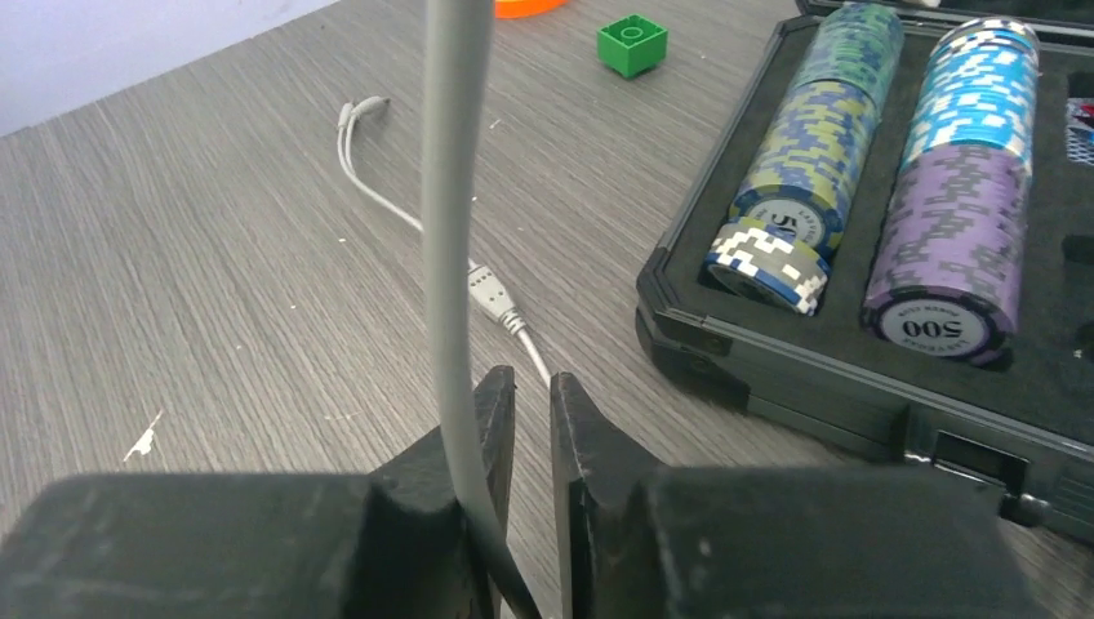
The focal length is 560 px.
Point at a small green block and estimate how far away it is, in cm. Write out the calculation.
Pixel: (632, 39)
Opposite edges: (602, 61), (664, 28)
Apparent span = sqrt((664 - 602)^2 + (61 - 28)^2) = 70 px
Physical span ≈ 4.2 cm
Distance from the camera = focal length * physical span / apparent span = 560 * 4.2 / 70 = 33.6 cm
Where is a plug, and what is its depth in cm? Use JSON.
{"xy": [492, 297], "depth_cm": 25.5}
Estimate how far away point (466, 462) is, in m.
0.07
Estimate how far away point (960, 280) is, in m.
0.16
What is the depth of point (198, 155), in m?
0.35
